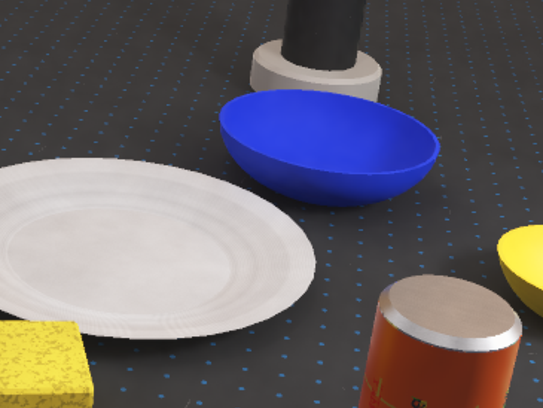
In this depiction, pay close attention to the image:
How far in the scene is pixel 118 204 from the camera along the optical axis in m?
0.937

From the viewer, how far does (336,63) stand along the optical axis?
118.0cm

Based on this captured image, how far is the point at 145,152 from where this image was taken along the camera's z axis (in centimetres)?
104.4

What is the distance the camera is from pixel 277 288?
2.744 ft

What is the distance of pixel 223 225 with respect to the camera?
92.2 centimetres

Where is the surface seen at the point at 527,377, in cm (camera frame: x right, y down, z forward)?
(15.3, 10.4, 81.1)

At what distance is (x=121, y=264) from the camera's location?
33.81 inches

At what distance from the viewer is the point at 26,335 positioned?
696mm

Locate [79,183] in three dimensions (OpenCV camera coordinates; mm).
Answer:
(-139, -14, 944)

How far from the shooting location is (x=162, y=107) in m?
1.139

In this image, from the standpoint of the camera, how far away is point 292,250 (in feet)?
2.898
